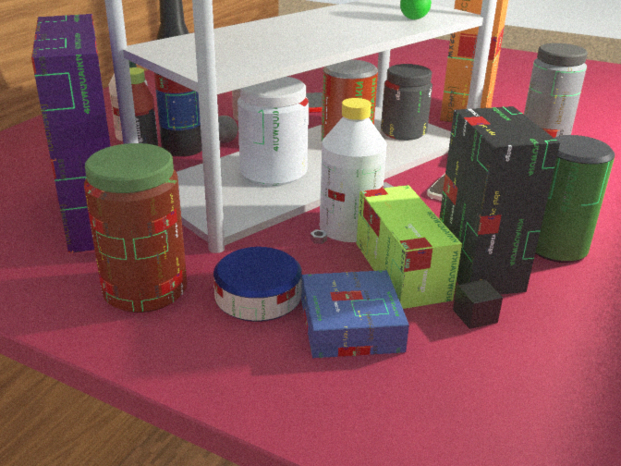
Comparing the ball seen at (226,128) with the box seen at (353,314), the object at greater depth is the ball.
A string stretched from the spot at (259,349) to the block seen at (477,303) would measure 20.1 centimeters.
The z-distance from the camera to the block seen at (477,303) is 62.0 centimeters.
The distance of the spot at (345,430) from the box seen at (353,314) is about 10.9 centimeters.
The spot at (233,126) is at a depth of 97.3 centimeters.
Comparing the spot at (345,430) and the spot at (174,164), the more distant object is the spot at (174,164).
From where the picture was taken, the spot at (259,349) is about 60.1 centimeters away.
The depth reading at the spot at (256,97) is 79.8 centimeters.
